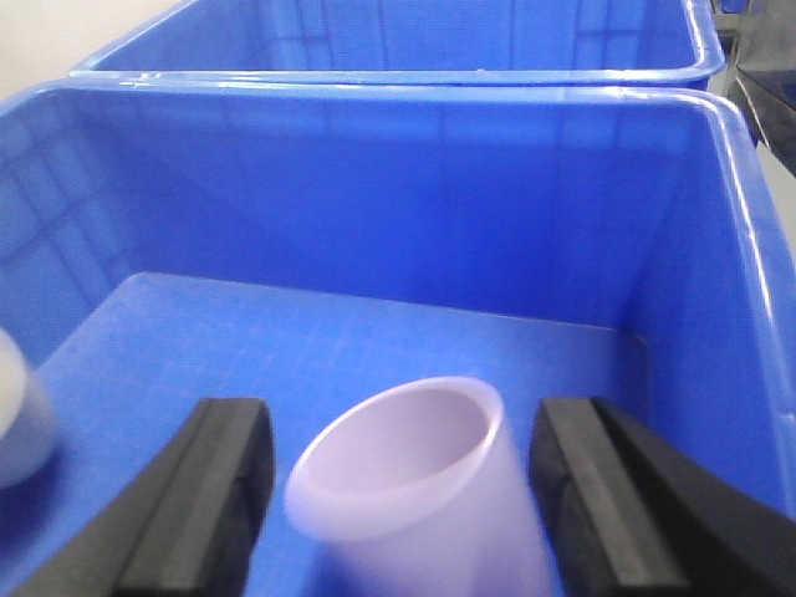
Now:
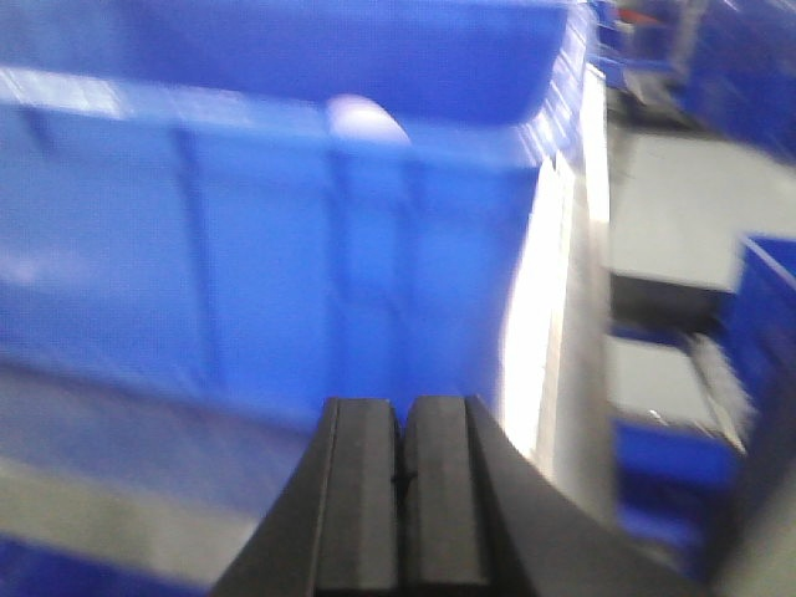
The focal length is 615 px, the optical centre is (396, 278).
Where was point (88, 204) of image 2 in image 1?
out of view
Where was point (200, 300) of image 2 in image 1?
out of view
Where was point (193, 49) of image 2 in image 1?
[194, 186]
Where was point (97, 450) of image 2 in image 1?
out of view
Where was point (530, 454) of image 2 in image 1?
out of view
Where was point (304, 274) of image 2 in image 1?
out of view
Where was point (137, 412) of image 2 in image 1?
out of view
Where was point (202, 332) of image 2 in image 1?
out of view
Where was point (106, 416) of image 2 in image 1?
out of view
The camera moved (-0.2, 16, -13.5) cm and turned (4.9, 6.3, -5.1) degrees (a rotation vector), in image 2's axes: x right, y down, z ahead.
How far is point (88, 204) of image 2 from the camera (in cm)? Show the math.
In image 1: out of view, so can't triangulate
Depth ≈ 26.9 cm
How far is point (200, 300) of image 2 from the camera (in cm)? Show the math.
In image 1: out of view, so can't triangulate
Depth ≈ 28.2 cm
